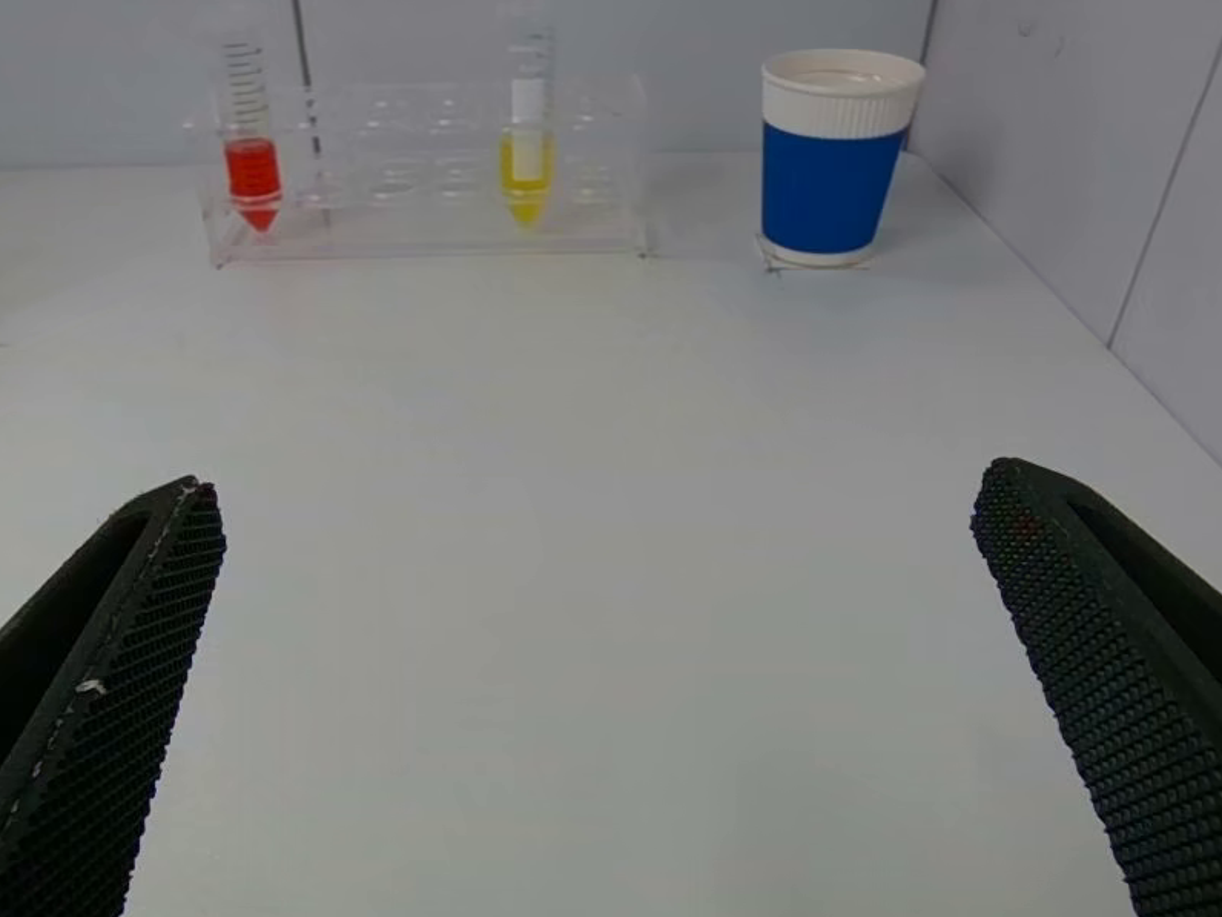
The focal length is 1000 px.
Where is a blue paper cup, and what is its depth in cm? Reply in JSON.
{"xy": [838, 92], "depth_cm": 45.6}
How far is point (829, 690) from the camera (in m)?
0.29
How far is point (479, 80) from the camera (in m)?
0.65
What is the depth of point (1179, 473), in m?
0.37
